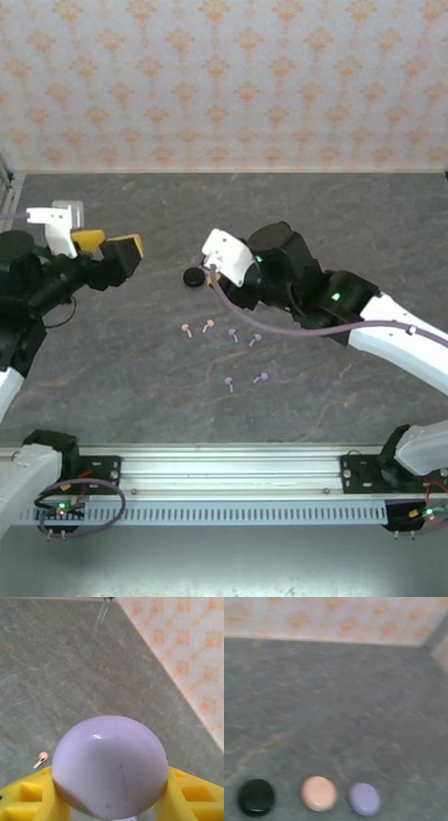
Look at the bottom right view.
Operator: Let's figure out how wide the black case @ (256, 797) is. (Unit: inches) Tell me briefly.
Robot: The black case @ (256, 797) measures 2 in across.
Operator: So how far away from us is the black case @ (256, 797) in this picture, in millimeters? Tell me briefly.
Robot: Seen from the camera, the black case @ (256, 797) lies at a depth of 393 mm.
